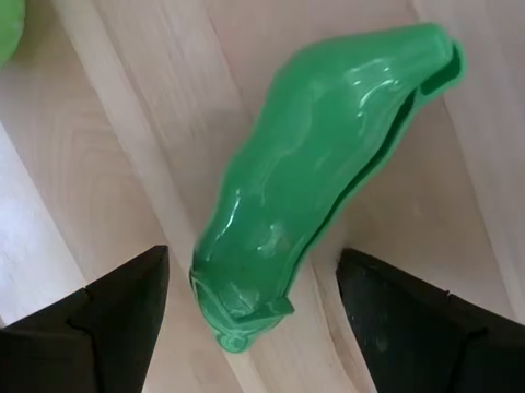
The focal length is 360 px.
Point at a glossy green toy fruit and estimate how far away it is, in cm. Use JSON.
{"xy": [353, 86], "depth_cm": 6.9}
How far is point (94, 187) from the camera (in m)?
0.130
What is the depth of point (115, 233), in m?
0.134
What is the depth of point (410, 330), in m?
0.073
